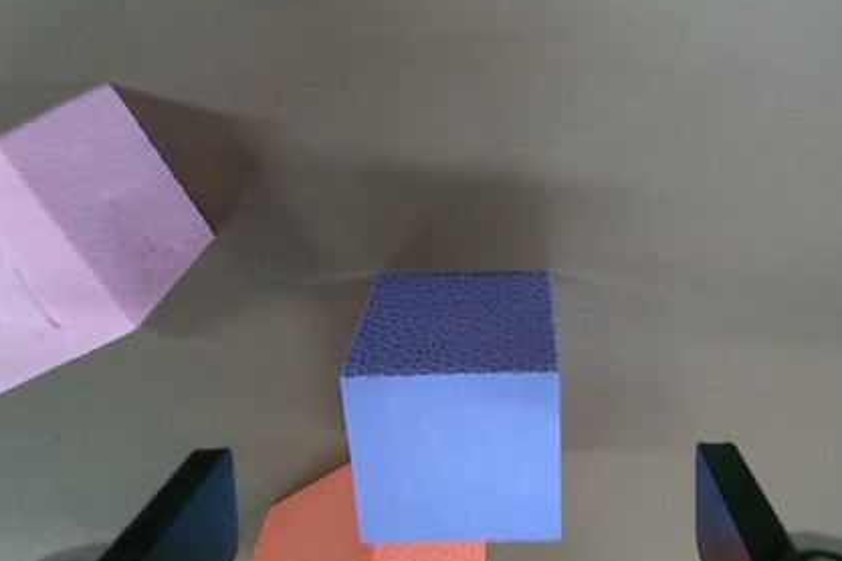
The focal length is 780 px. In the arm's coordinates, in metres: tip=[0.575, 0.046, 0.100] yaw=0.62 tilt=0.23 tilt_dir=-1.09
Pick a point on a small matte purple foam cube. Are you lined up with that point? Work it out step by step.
Small matte purple foam cube: pixel (453, 398)
Spot straight below the gripper: (491, 248)
Offset right in the picture ≈ -0.008 m
Offset up in the picture ≈ -0.019 m
Picture right, in the arm's axes = (cos(yaw), sin(yaw)) = (cos(0.62), sin(0.62)) = (0.814, 0.581)
Picture up, in the arm's axes = (-sin(yaw), cos(yaw)) = (-0.581, 0.814)
Move = offset right × picture right + offset up × picture up = -0.008 × (0.814, 0.581) + (-0.019) × (-0.581, 0.814) = (0.005, -0.020) m
New position = tip + move = (0.575, 0.046) + (0.005, -0.020) = (0.580, 0.026) m
Distance to move = √(0.005² + (-0.020)²) = 0.021 m
Lined up (within 0.02 m)? 0.021 ≥ 0.02, so no
